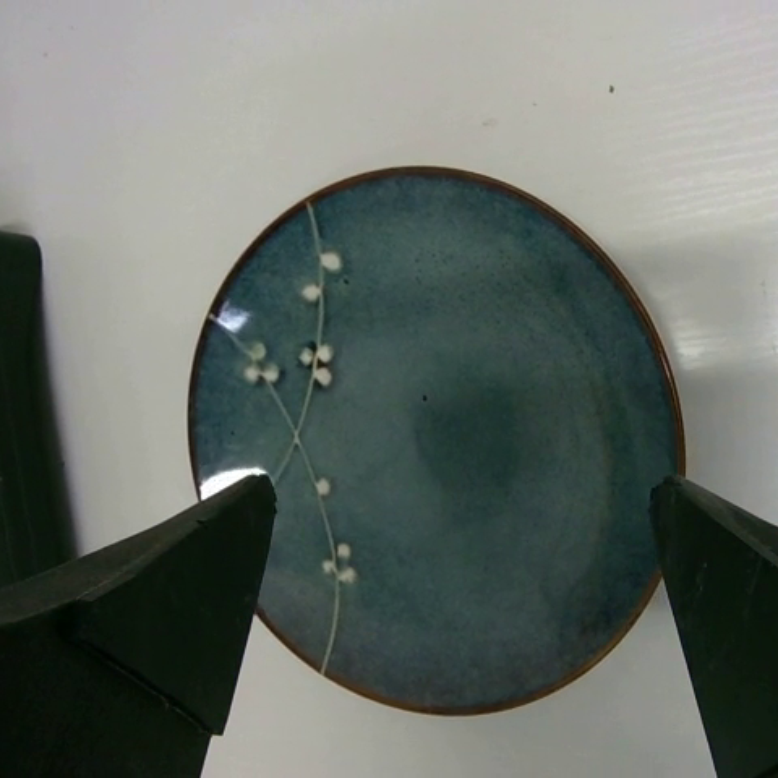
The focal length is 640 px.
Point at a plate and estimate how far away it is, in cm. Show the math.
Position in the image: (436, 365)
Edges: (319, 192), (562, 684)
Span in the image = √((562 - 319)² + (684 - 192)²) = 549 px
Actual span ≈ 20.8 cm
Depth = focal length × actual span / span in the image = 640 × 20.8 / 549 = 24.2 cm
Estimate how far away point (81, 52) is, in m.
0.328
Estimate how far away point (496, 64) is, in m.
0.245
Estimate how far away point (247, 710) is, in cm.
31.7
